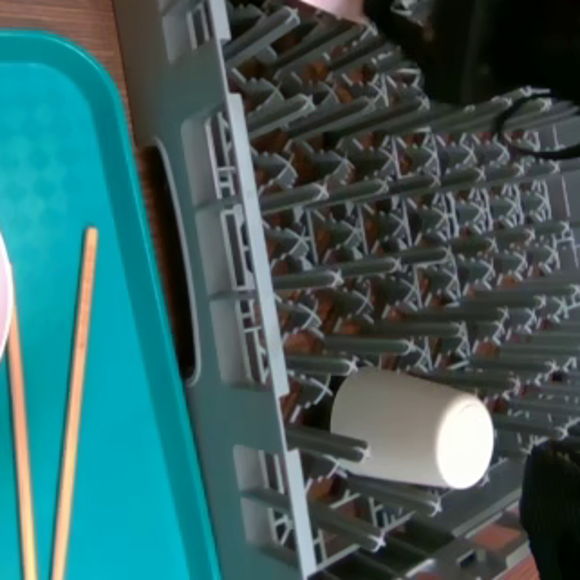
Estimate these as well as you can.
Prompt: If the robot picked up the small white cup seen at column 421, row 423, would it need to carry it left or right to reach the teal plastic tray seen at column 0, row 94?
Response: left

Prompt: Is the measured width of the small white cup above 10 cm?
Response: No.

Prompt: From the teal plastic tray seen at column 0, row 94, which vertical direction in the image leads to the small white cup? Say up or down.
Response: down

